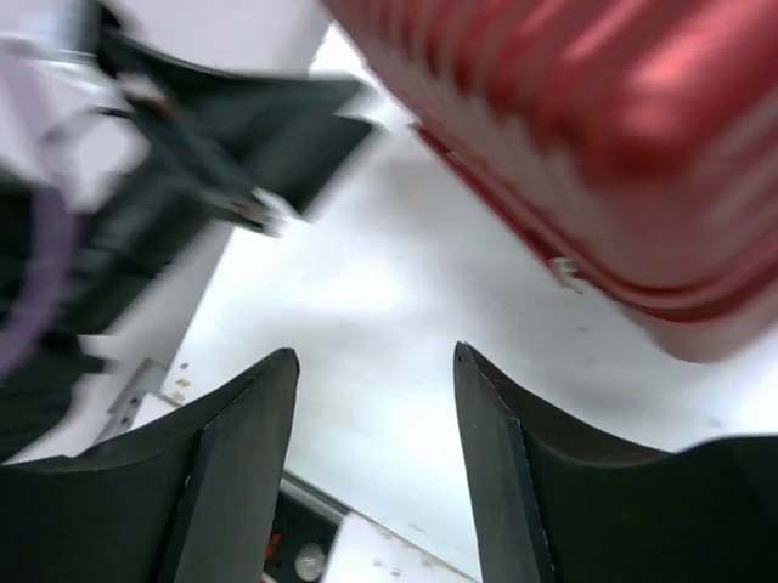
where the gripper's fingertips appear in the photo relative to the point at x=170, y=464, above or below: above
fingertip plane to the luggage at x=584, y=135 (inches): 2.9
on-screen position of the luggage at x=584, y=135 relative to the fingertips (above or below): above
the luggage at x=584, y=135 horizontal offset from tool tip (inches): 3.0 right
